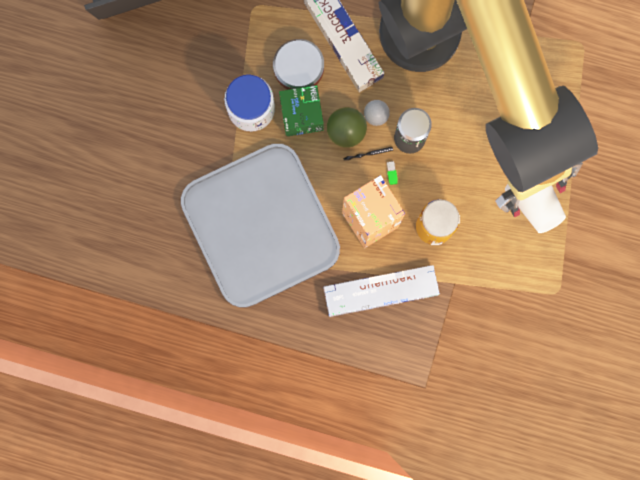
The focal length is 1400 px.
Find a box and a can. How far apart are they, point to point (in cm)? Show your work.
Box: at (301, 110), depth ≈ 228.1 cm
Can: at (412, 130), depth ≈ 221.0 cm
Gap in the image plane ≈ 18.0 cm
Depth gap = 228.1 − 221.0 = 7.1 cm
Distance = √(gap in the image plane² + depth gap²) = √(18.0² + 7.1²) = 19.3 cm
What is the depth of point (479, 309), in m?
3.07
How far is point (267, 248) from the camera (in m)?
2.32
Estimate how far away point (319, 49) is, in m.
2.33
